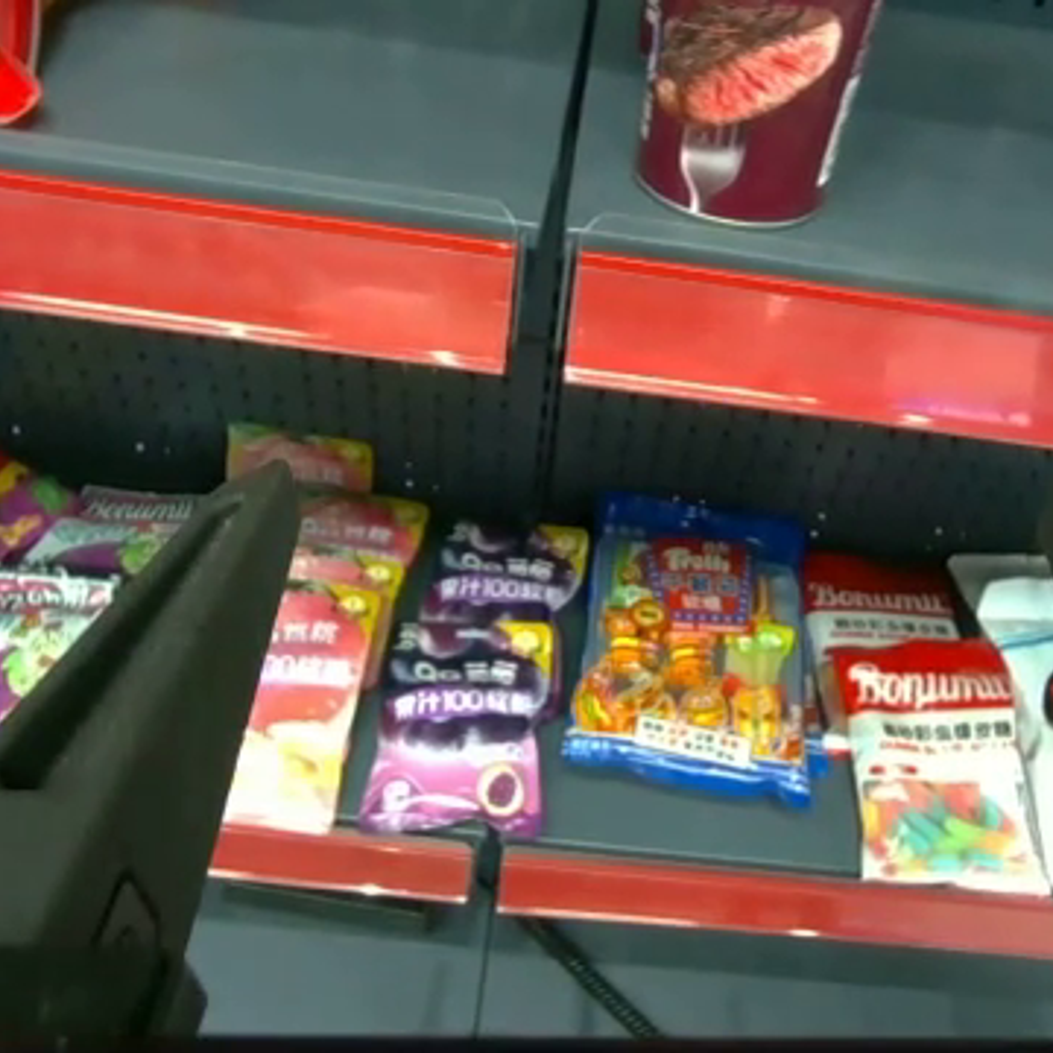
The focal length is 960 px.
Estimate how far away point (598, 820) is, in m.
0.60
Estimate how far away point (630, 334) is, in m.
0.29
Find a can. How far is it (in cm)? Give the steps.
Position in the image: (759, 59)
Opposite edges: (646, 96), (847, 116)
Size in pixels = √((847 − 646)² + (116 − 96)²) = 202 px
Physical size ≈ 6.2 cm
Depth = focal length × physical size ÷ size in pixels = 960 × 6.2 ÷ 202 = 29.5 cm
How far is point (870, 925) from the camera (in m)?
0.61
